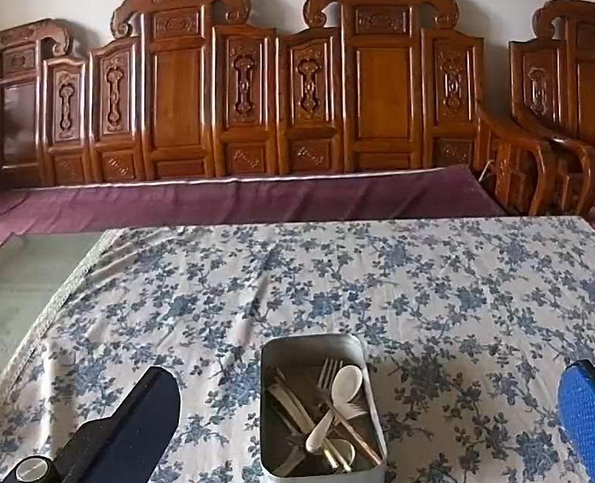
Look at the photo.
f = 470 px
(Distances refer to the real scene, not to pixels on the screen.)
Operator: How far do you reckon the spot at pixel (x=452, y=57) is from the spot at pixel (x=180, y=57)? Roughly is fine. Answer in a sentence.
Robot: The direct distance between the spot at pixel (x=452, y=57) and the spot at pixel (x=180, y=57) works out to 93cm.
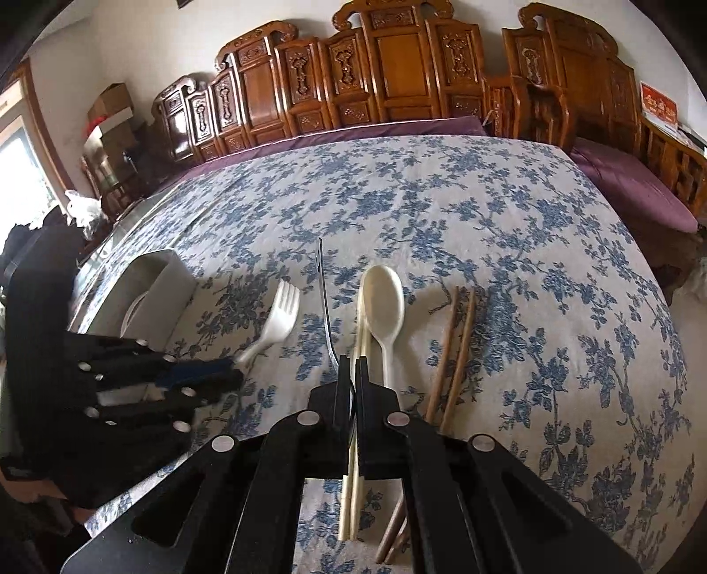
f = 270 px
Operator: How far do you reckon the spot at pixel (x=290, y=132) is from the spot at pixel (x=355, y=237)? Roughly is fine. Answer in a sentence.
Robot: The direct distance between the spot at pixel (x=290, y=132) and the spot at pixel (x=355, y=237) works out to 117cm.
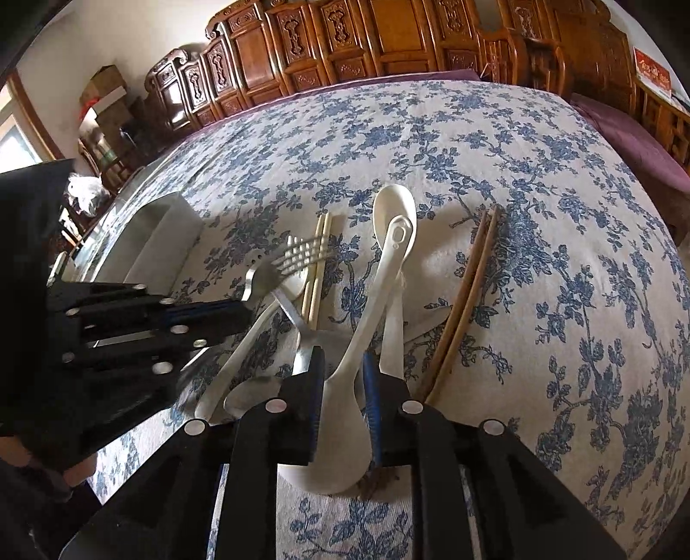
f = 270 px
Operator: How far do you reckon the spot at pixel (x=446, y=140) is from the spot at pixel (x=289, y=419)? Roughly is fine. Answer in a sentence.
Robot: The direct distance between the spot at pixel (x=446, y=140) and the spot at pixel (x=289, y=419) works out to 31cm.
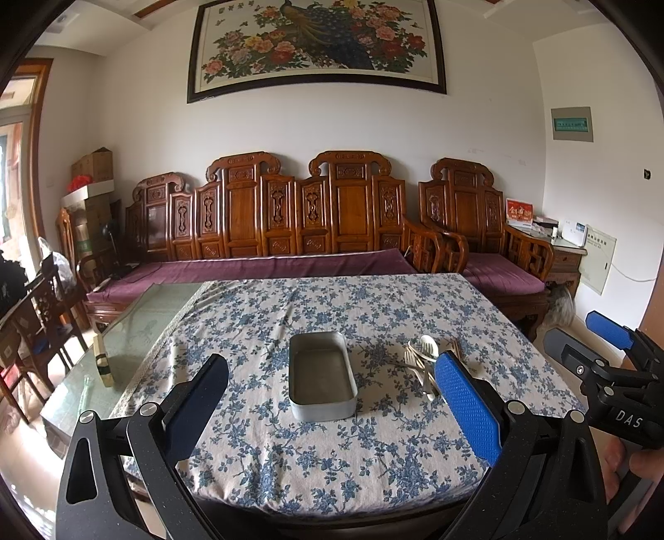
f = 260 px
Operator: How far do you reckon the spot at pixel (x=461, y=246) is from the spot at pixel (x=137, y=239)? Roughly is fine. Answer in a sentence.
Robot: The direct distance between the spot at pixel (x=461, y=246) and the spot at pixel (x=137, y=239) works out to 218cm.
